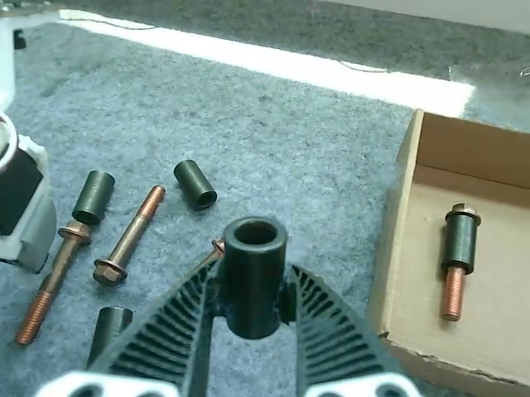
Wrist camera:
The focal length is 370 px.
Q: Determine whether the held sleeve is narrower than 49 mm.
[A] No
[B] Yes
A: B
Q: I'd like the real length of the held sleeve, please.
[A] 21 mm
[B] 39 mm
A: B
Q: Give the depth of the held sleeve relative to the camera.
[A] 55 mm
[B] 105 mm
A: B
